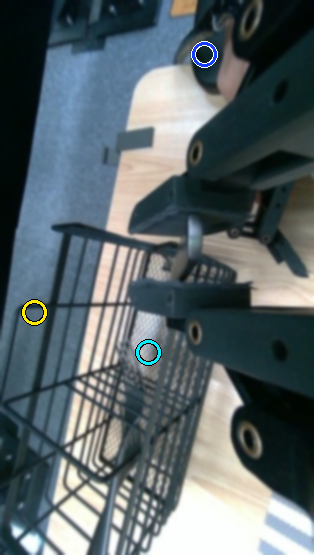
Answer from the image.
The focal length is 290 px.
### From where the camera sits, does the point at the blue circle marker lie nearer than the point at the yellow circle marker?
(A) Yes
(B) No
(A)

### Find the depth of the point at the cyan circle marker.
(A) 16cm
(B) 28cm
(B)

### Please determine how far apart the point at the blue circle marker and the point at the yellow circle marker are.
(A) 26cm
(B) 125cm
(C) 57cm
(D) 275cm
(B)

